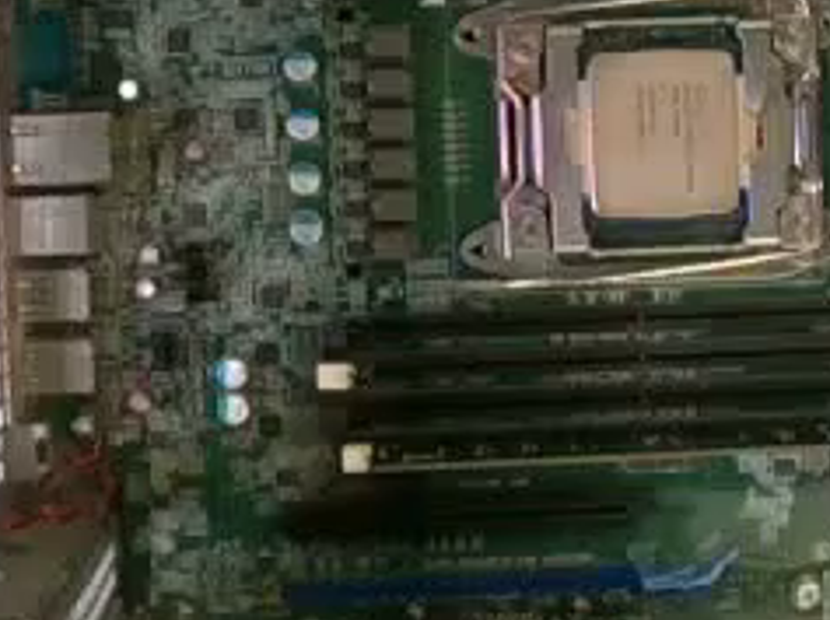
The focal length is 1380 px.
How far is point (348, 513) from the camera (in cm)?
35.8
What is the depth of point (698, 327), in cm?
35.5
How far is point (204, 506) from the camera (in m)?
0.36
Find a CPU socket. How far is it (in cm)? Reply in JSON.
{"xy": [656, 113], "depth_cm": 35.0}
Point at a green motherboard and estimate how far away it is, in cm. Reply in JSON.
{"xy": [292, 82], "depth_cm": 35.5}
